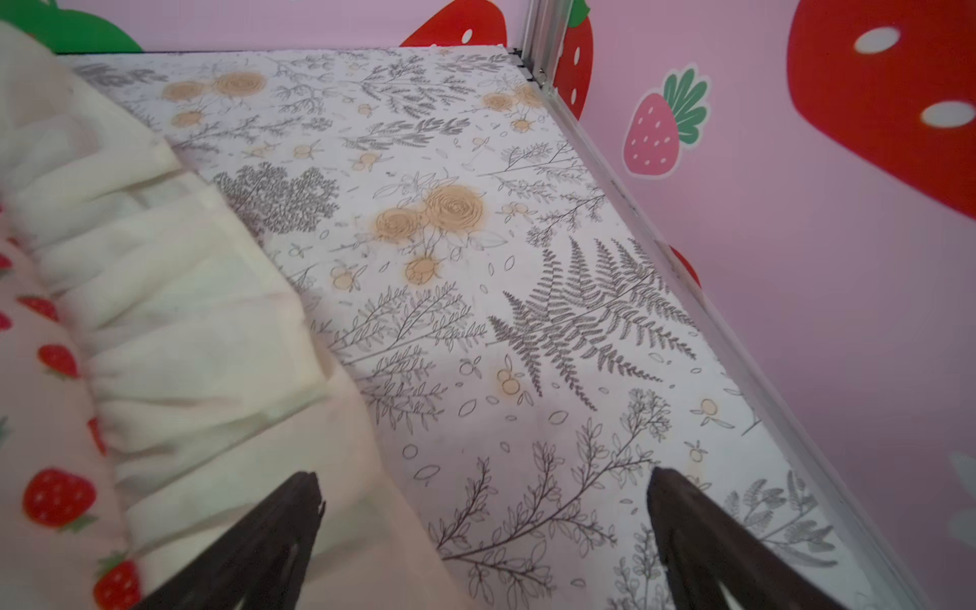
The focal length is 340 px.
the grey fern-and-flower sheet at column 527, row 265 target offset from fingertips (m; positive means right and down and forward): (+0.028, -0.008, +0.147)
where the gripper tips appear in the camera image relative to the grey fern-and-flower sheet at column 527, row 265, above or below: below
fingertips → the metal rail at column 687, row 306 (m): 0.196
